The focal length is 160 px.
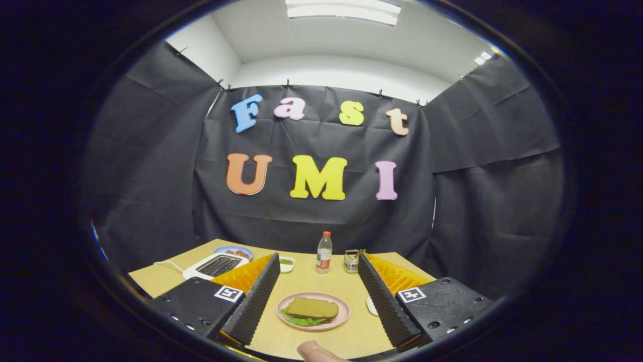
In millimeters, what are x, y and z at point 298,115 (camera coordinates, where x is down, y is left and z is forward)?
(-576, 202, 1084)

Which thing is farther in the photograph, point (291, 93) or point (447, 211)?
point (291, 93)

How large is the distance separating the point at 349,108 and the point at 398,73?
3.101 ft

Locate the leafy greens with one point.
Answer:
(301,320)

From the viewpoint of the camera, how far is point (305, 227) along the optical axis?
0.99 meters

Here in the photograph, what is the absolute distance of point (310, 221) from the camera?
3.287 ft

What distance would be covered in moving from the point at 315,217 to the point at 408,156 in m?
0.85

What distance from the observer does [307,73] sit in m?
1.14

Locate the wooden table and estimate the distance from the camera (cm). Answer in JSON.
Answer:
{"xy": [311, 281], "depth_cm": 53.7}

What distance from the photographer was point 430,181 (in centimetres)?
106.5

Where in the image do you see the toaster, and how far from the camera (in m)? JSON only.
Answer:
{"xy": [216, 265], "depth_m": 0.309}

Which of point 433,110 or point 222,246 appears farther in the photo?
point 433,110

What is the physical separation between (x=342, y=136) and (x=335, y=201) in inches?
20.56

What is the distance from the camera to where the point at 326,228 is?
1.01m

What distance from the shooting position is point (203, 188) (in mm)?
854

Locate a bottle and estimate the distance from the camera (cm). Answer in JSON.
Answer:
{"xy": [324, 253], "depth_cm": 62.9}

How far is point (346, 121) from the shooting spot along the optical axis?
43.99 inches

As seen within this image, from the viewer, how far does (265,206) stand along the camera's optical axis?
973mm

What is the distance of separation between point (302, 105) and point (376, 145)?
66.2cm

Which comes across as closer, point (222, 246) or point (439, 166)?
point (222, 246)

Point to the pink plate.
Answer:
(341, 312)

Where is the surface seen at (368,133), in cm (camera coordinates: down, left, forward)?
(-43.4, -31.7, 113.0)
